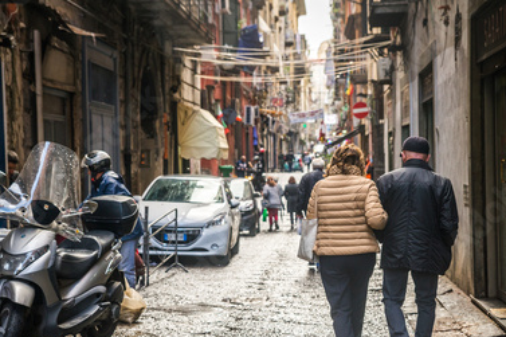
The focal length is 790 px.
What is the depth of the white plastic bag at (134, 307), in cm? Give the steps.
Endpoints: (128, 286), (128, 323)
Physical span ~ 37.6 cm
Span in the image = 323 - 286 = 37 px
Distance from the camera = focal length * physical span / span in the image = 790 * 37.6 / 37 = 802.8 cm
